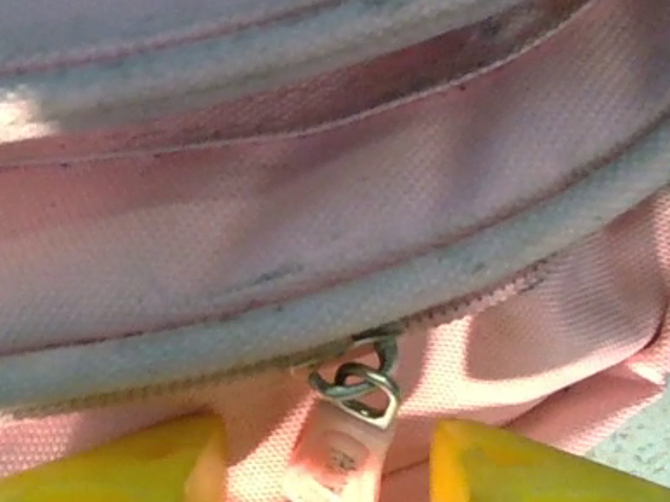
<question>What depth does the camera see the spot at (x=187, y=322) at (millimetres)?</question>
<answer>Approximately 67 millimetres</answer>
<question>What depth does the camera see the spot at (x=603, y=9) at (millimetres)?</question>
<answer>Approximately 77 millimetres</answer>
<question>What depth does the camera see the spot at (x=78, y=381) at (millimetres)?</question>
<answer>Approximately 64 millimetres</answer>
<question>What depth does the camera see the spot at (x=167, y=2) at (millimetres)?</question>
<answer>Approximately 64 millimetres</answer>
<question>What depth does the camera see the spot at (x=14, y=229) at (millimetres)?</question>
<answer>Approximately 69 millimetres</answer>
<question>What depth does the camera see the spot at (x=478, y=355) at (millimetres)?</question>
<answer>Approximately 103 millimetres</answer>
